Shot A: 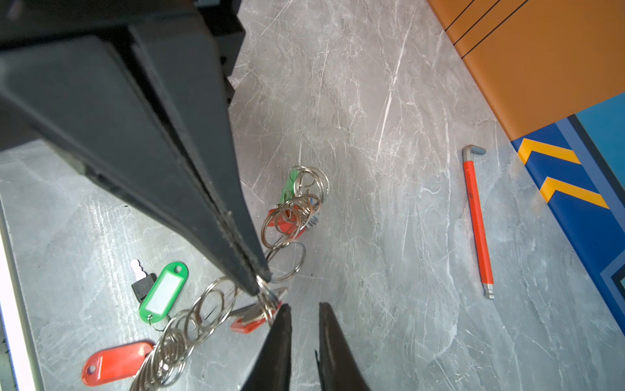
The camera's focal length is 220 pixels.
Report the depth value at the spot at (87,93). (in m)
0.046
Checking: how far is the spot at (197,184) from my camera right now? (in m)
0.065
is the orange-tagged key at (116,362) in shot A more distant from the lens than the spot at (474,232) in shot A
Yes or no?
no
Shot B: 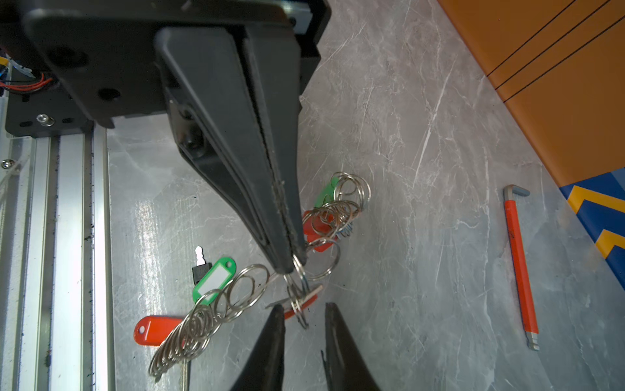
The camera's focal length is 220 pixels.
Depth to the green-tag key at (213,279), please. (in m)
0.221
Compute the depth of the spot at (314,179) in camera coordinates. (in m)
0.297
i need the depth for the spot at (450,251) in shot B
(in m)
0.309
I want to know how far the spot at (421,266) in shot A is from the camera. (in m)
0.295
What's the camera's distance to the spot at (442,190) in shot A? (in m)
0.344
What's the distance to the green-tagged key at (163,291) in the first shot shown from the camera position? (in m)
0.196
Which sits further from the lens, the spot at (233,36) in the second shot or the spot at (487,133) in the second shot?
spot at (487,133) in the second shot
